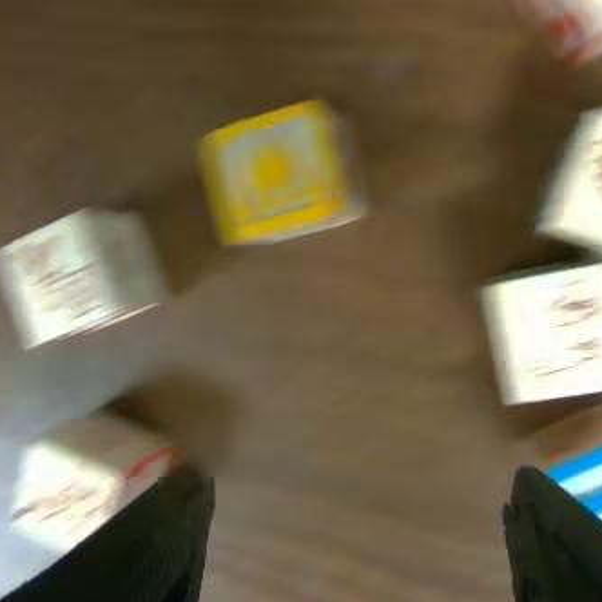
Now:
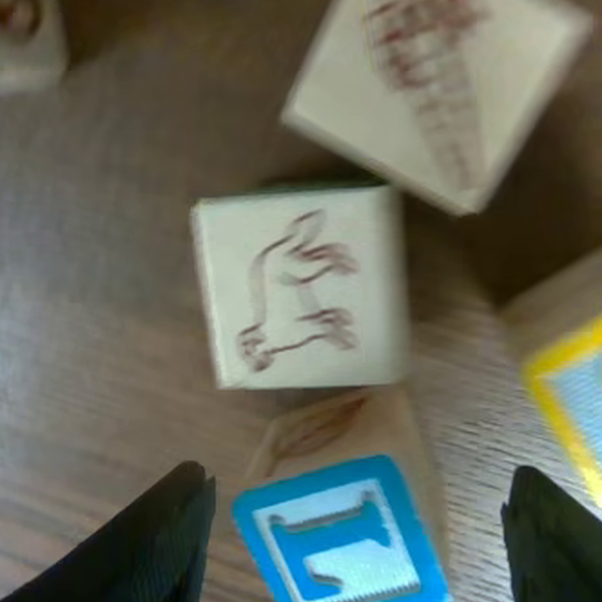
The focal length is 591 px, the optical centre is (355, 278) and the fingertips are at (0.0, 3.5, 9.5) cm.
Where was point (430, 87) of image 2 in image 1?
out of view
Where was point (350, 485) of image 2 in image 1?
out of view
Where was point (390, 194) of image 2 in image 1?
out of view
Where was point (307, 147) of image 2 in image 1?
[539, 242]
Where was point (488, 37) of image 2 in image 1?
out of view
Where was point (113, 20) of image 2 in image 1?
[394, 182]
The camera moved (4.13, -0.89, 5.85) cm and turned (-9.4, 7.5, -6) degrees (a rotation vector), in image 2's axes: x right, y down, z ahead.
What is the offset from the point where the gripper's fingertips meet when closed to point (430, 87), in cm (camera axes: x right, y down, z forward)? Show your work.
Match in image 1: out of view, so can't triangulate
Depth by eye ≈ 8.3 cm
Right of the camera = (x - centre x) · depth / focal length = (430 - 355) · 8.3 / 591 = 1.1 cm
Down from the camera = (y - centre y) · depth / focal length = (87 - 278) · 8.3 / 591 = -2.7 cm
Offset = (right, down, depth) - fingertips = (1.1, -2.7, 8.3) - (0.0, 3.5, 9.5) = (1.1, -6.2, -1.2) cm
Would closing now pinch that exact spot? no
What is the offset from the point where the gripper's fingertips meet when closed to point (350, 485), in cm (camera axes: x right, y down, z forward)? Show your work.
Match in image 1: out of view, so can't triangulate
Depth by eye ≈ 9.3 cm
Right of the camera = (x - centre x) · depth / focal length = (350 - 355) · 9.3 / 591 = -0.1 cm
Down from the camera = (y - centre y) · depth / focal length = (485 - 278) · 9.3 / 591 = 3.3 cm
Offset = (right, down, depth) - fingertips = (-0.1, 3.3, 9.3) - (0.0, 3.5, 9.5) = (-0.1, -0.2, -0.2) cm
Would closing now pinch that exact spot? yes
